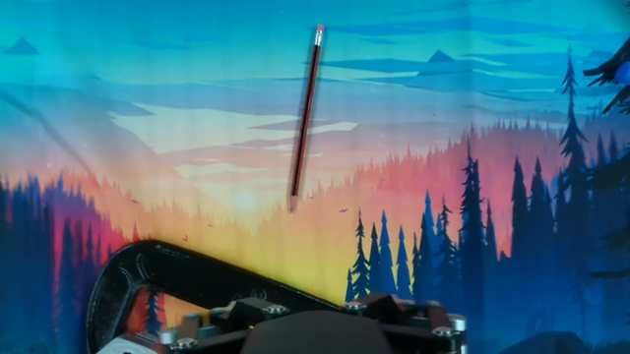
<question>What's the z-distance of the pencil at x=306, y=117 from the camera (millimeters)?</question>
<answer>444 millimeters</answer>
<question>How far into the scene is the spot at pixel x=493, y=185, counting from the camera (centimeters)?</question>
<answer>44.5 centimeters</answer>
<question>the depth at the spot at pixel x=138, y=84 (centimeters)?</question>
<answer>44.3 centimeters</answer>
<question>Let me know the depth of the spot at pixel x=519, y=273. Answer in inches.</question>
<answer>17.6 inches</answer>
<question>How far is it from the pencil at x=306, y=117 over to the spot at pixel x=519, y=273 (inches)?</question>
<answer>10.4 inches</answer>
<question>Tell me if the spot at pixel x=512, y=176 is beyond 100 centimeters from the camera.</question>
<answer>no</answer>
